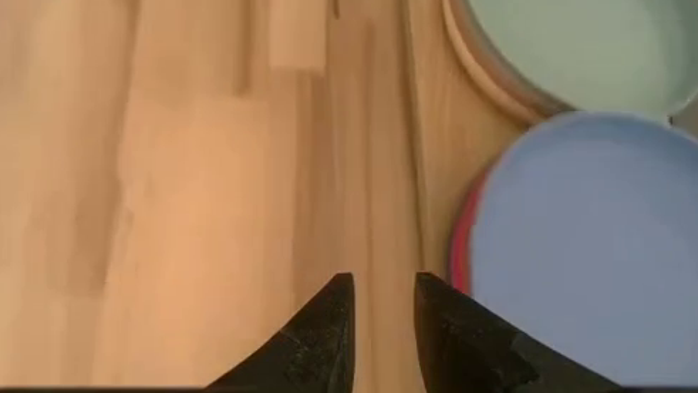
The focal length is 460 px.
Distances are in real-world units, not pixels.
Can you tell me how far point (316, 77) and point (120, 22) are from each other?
0.464ft

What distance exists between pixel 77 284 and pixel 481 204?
0.758 ft

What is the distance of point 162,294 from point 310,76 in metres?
0.180

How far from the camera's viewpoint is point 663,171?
0.854 feet

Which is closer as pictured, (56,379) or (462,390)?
(462,390)

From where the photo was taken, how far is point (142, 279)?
271 millimetres

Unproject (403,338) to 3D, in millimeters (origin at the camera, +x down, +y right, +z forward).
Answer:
(90, 35, 290)

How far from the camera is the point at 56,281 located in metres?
0.261

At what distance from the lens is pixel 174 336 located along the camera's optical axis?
0.264 meters

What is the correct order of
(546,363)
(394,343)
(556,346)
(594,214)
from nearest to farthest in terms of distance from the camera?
(546,363) < (556,346) < (594,214) < (394,343)

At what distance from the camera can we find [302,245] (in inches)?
11.68

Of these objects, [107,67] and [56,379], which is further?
[107,67]

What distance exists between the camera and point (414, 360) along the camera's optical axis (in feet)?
0.942

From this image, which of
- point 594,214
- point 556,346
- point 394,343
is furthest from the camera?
point 394,343

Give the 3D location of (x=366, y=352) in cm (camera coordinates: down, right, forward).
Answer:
(9.7, 1.1, 28.3)

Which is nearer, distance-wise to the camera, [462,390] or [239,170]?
[462,390]

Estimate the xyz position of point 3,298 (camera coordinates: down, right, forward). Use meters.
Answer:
(0.057, -0.194, 0.252)

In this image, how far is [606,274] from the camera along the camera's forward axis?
0.803 feet

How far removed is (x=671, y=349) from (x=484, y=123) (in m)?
0.163

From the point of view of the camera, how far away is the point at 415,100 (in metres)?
0.301

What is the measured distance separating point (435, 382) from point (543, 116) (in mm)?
237

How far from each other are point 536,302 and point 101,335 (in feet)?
0.782

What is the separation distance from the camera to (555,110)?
0.909ft
